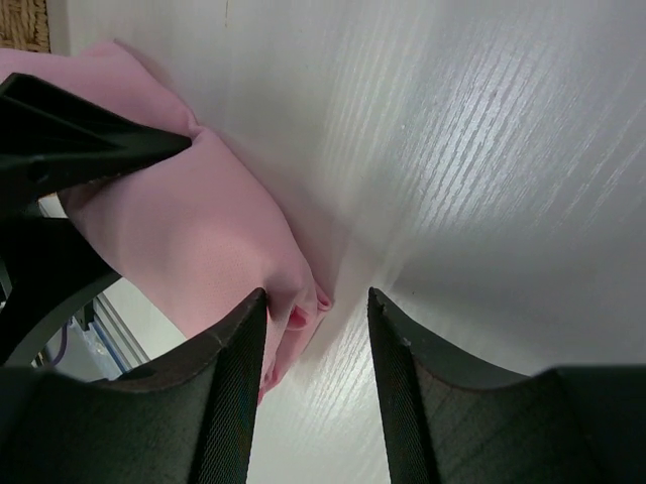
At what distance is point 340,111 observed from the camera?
148 millimetres

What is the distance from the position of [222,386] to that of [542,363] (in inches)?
3.84

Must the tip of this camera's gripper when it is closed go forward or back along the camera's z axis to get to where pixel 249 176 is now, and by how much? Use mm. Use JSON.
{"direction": "forward", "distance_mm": 38}

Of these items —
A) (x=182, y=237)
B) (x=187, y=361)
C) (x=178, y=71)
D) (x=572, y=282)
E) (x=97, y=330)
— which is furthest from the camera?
(x=97, y=330)

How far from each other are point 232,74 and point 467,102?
0.115m

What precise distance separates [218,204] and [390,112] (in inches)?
3.16

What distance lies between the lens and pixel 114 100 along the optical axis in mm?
197

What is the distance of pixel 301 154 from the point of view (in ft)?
0.550

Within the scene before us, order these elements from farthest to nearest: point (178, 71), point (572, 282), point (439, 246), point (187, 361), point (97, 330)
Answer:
point (97, 330)
point (178, 71)
point (439, 246)
point (572, 282)
point (187, 361)

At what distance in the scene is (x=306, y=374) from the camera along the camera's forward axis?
0.672ft

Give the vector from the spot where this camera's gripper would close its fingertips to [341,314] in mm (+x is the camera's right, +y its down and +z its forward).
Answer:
(11, 11, 27)

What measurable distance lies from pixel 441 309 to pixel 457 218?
3.4cm

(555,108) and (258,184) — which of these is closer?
(555,108)

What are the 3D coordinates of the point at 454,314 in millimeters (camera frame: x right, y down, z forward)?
(47, 25, 137)

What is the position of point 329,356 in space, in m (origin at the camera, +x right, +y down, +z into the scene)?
(0.004, 0.054, 0.188)

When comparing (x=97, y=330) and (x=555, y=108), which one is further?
(x=97, y=330)

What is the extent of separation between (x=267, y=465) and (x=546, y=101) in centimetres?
26.0

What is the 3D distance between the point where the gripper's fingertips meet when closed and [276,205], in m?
0.053

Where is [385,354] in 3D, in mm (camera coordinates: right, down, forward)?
(18, 31, 111)

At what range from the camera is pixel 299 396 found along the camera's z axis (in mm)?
214

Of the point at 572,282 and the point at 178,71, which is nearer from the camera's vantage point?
the point at 572,282

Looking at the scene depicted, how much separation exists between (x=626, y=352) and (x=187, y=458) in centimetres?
11.2

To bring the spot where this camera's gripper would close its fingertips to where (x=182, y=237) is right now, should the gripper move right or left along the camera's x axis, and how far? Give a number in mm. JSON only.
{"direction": "left", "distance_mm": 58}

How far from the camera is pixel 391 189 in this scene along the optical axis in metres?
0.142

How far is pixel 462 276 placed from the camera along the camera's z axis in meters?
0.132

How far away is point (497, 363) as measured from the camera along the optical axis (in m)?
0.131

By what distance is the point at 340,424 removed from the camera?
19.6cm
